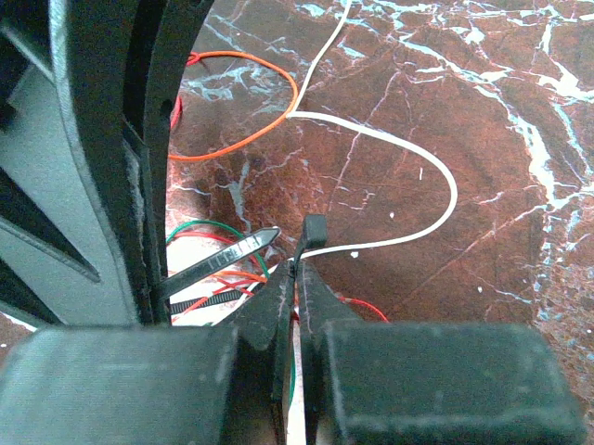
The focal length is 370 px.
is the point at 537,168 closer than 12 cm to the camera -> no
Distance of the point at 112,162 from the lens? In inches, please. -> 3.4 in
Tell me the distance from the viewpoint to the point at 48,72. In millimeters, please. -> 73 mm
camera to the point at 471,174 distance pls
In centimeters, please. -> 16.3 cm
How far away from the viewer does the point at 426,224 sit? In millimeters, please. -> 163 mm
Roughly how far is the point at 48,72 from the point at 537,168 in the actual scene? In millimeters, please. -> 177 mm
